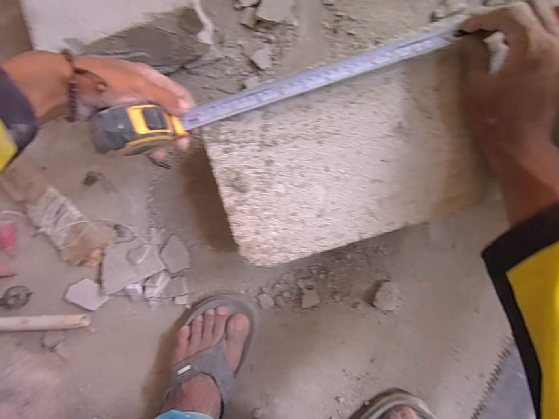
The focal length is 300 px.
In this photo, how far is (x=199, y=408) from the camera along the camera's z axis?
1.309 ft

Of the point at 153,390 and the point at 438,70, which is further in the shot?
the point at 153,390

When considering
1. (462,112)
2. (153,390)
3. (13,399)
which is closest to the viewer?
(462,112)

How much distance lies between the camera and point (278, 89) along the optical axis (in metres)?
0.336

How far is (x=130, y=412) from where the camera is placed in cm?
48.5

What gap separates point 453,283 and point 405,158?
0.715 feet

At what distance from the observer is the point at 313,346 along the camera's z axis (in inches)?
17.68

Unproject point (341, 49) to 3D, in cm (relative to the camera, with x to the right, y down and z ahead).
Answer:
(8.9, -22.9, 43.9)

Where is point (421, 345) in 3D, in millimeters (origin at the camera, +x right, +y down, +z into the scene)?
(208, 200, 435)

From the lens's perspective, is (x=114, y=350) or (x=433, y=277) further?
(x=114, y=350)

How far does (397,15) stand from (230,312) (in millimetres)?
490

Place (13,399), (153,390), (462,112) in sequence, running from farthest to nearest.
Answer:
(153,390)
(13,399)
(462,112)

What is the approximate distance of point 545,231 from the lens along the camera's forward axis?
0.802 ft

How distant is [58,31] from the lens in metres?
0.356

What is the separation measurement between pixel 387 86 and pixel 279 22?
209 millimetres

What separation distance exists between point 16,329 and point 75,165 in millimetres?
283

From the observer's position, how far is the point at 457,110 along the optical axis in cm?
32.4

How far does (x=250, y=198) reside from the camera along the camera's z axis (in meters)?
0.344

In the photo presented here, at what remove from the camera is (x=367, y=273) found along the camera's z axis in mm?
439

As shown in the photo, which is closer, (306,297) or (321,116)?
(321,116)

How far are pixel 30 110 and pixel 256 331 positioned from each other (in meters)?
0.374

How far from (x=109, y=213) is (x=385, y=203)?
0.427m

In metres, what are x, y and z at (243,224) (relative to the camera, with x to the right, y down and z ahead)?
(-0.043, 0.018, 0.346)
